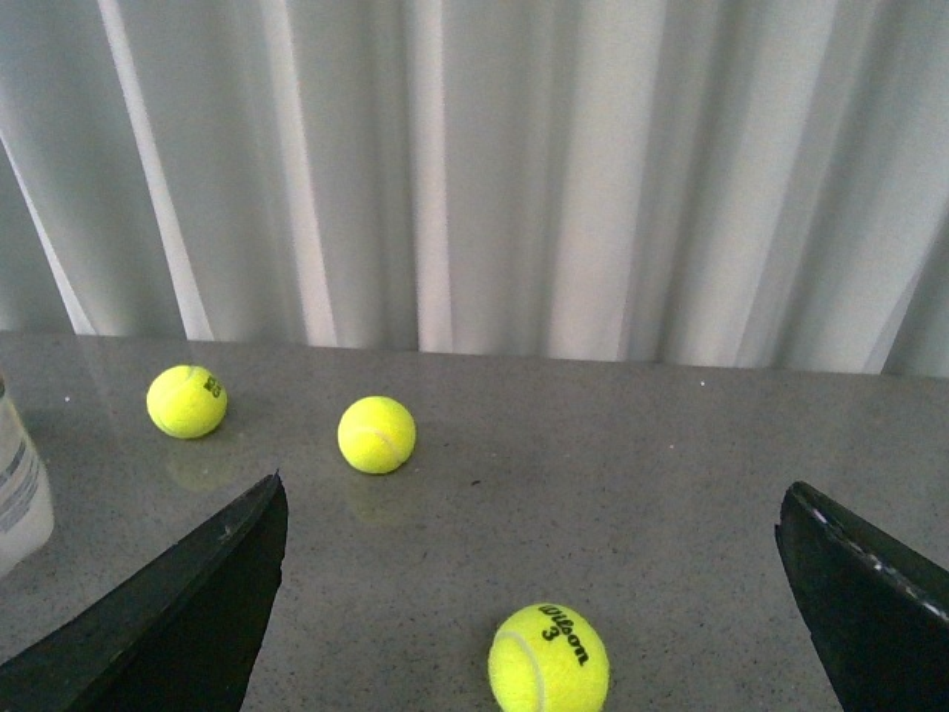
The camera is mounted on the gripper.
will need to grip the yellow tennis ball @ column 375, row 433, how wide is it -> Close to 65 mm.
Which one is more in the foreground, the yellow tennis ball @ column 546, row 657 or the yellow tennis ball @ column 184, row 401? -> The yellow tennis ball @ column 546, row 657, by the look of it.
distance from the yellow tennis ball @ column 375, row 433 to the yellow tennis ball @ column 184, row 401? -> Around 184 mm.
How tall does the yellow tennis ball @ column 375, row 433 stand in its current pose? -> It's 64 mm tall.
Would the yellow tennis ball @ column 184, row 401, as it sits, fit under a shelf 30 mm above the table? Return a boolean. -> False
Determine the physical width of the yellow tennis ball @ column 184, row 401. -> Just about 66 mm.
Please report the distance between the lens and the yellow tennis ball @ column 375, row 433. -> Around 491 mm.
